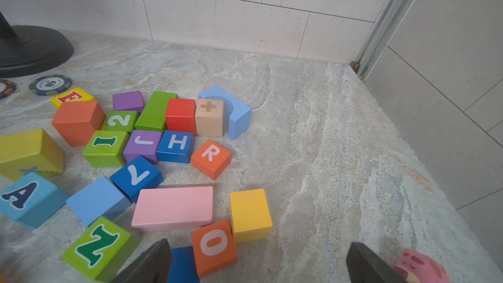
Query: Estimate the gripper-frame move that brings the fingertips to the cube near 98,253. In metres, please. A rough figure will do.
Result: left: 0.11 m, then down: 0.03 m, then forward: 0.02 m
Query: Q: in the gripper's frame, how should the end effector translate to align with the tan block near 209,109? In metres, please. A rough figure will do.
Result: left: 0.06 m, then up: 0.03 m
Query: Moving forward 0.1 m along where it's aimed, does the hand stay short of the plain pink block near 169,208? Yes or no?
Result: no
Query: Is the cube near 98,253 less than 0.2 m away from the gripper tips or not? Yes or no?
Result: yes
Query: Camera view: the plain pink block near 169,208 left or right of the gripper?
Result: left
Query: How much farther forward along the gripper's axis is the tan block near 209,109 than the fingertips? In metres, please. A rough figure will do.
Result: 0.14 m
